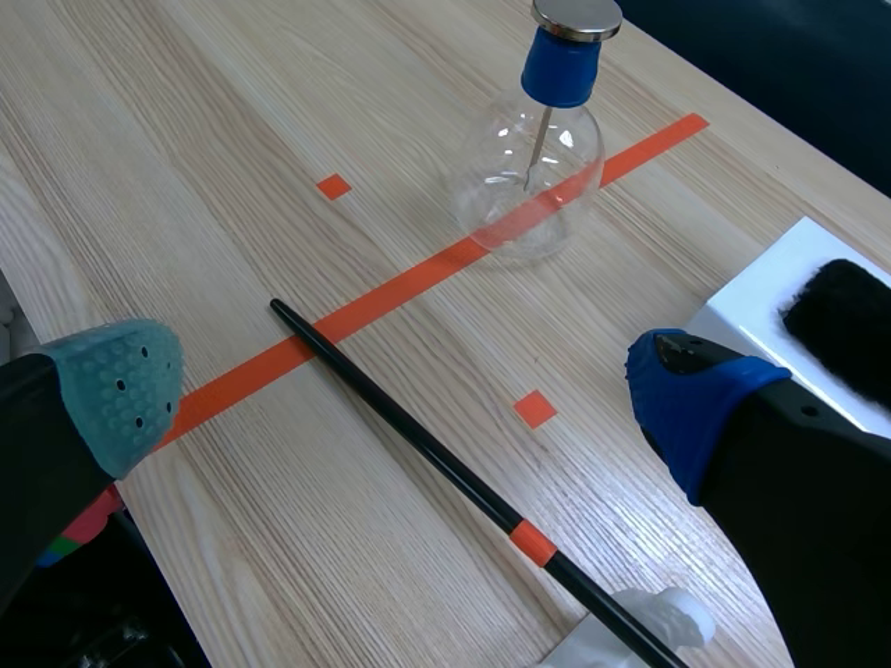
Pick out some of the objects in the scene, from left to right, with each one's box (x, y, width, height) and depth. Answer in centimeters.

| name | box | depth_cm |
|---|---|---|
| black stick | [270, 299, 416, 369] | 23.1 |
| clear glass bottle | [450, 0, 171, 259] | 32.1 |
| white plastic object | [450, 86, 154, 173] | 32.0 |
| white plastic object | [539, 587, 177, 81] | 22.7 |
| white plastic object | [685, 217, 206, 221] | 27.9 |
| black fuzzy object | [781, 259, 110, 152] | 28.4 |

